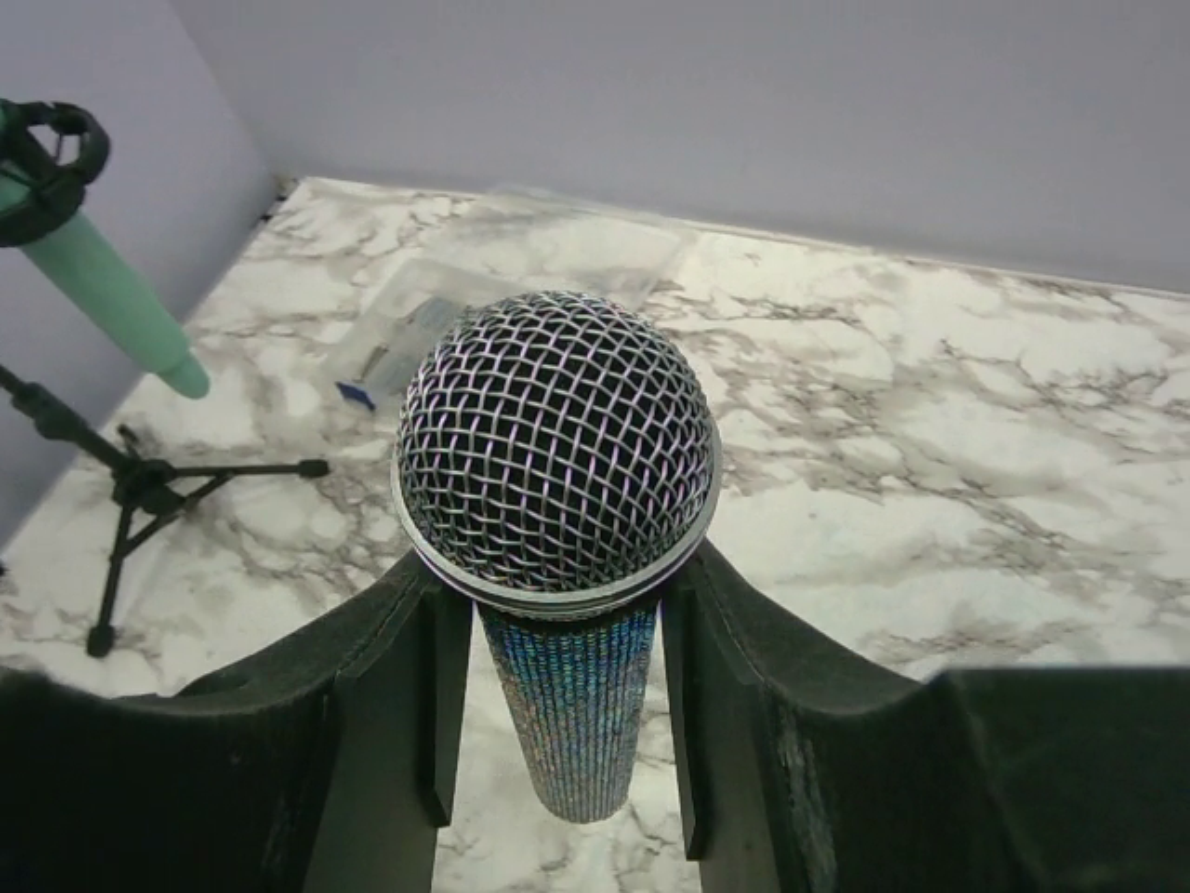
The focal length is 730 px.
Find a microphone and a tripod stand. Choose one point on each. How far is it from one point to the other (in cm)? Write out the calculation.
Microphone: at (560, 454), depth ≈ 9.4 cm
Tripod stand: at (142, 479), depth ≈ 49.6 cm
Gap across the image ≈ 31.0 cm
Depth gap = 49.6 − 9.4 = 40.2 cm
Total distance = √(gap across the image² + depth gap²) = √(31.0² + 40.2²) = 50.8 cm
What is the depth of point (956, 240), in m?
0.58
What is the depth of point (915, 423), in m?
0.51
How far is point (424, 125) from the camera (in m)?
0.68
